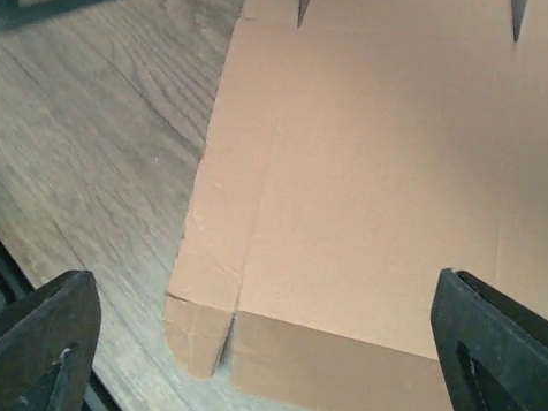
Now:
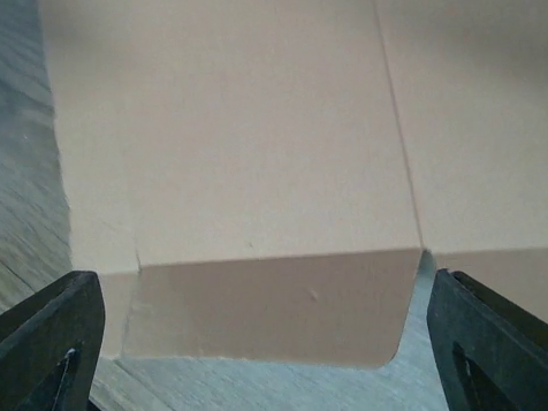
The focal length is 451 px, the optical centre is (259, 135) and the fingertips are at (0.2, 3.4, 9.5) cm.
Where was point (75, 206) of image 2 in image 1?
[190, 237]
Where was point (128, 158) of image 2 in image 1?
[261, 219]
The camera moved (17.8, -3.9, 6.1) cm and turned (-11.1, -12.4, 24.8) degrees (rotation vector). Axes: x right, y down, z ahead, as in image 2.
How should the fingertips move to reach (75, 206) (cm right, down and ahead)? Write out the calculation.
In image 1: (190, 237)
Lens distortion: small
Corrected for the turn = (190, 237) rotated by (11.1, 12.4, -24.8) degrees = (315, 148)
Disparity in x = 315 − 75 = 240 px
Pixels from centre = 315 − 259 = 56 px
Depth = (focal length × move right − pixels from centre × move ahead) ÷ disparity = (451 × 17.8 − 56 × 6.1) ÷ 240 = (8027.8 − 341.6) ÷ 240 = 7686.2 ÷ 240 = 32.0 cm
Right of the camera = (x − centre x) × depth ÷ focal length = (75 − 259) × 32.0 ÷ 451 = -13.1 cm
Down from the camera = (y − centre y) × depth ÷ focal length = (206 − 135) × 32.0 ÷ 451 = 5.0 cm
From the fingertips = (right, down, depth) − fingertips = (-13.1, 5.0, 32.0) − (0.2, 3.4, 9.5) = (-13.3, 1.6, 22.5) cm
Would closing now pinch that exact spot? no
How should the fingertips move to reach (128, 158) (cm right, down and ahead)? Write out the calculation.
In image 1: (261, 219)
Lens distortion: small
Corrected for the turn = (261, 219) rotated by (11.1, 12.4, -24.8) degrees = (374, 104)
Disparity in x = 374 − 128 = 246 px
Pixels from centre = 374 − 259 = 115 px
Depth = (focal length × move right − pixels from centre × move ahead) ÷ disparity = (451 × 17.8 − 115 × 6.1) ÷ 246 = (8027.8 − 701.5) ÷ 246 = 7326.3 ÷ 246 = 29.8 cm
Right of the camera = (x − centre x) × depth ÷ focal length = (128 − 259) × 29.8 ÷ 451 = -8.7 cm
Down from the camera = (y − centre y) × depth ÷ focal length = (158 − 135) × 29.8 ÷ 451 = 1.5 cm
From the fingertips = (right, down, depth) − fingertips = (-8.7, 1.5, 29.8) − (0.2, 3.4, 9.5) = (-8.9, -1.9, 20.3) cm
Would closing now pinch that exact spot? no
